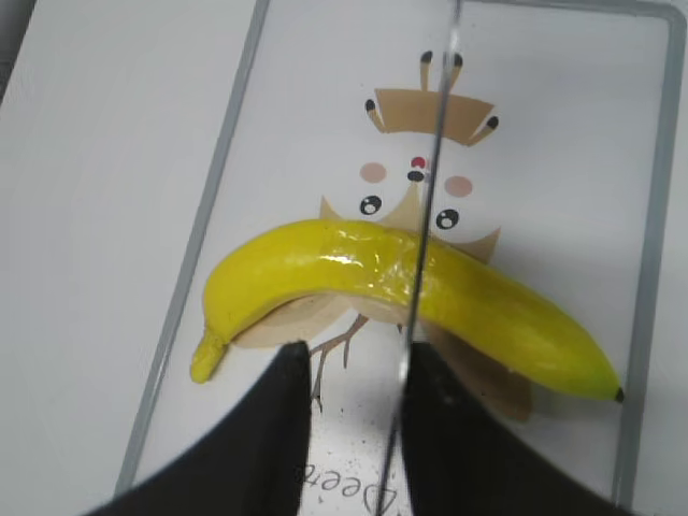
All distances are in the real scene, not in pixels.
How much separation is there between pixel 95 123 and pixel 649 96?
303 millimetres

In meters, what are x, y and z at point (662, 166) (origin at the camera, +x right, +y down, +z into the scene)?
(0.149, -0.035, 0.250)

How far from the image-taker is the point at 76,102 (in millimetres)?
326

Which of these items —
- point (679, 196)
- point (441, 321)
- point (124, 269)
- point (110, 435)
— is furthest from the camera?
point (124, 269)

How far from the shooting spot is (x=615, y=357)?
23.3 cm

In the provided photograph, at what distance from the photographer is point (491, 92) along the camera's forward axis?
272 millimetres

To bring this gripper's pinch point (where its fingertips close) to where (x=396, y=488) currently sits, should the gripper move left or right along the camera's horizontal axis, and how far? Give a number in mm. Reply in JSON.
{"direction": "right", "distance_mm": 20}

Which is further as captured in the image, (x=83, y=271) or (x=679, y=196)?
(x=83, y=271)

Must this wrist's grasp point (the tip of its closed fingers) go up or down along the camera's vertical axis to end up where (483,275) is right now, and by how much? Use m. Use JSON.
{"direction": "up", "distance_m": 0.021}

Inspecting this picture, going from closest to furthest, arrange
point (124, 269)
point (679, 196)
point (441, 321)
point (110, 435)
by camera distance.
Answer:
point (441, 321)
point (679, 196)
point (110, 435)
point (124, 269)

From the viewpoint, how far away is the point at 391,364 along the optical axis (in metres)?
0.249

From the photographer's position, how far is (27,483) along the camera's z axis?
27.7cm

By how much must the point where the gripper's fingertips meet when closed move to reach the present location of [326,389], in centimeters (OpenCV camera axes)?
(-1.1, 3.6, 13.3)

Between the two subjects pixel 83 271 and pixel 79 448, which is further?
pixel 83 271

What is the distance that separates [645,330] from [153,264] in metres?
0.245

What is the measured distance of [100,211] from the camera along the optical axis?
0.305 metres

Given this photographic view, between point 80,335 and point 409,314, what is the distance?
0.180m

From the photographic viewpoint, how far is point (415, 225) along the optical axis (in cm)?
26.3

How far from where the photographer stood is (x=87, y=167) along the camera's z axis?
1.029 ft

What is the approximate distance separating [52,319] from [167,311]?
0.069 meters

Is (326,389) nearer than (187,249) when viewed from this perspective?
Yes

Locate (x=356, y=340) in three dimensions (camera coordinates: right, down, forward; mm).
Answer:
(6, 48, 255)

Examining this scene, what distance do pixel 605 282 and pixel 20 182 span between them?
0.327 m

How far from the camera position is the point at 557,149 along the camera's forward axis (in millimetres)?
259

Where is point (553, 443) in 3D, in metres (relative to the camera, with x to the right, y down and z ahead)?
(0.090, 0.088, 0.230)

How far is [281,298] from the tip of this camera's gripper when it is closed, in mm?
127

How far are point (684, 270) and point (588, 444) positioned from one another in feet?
0.296
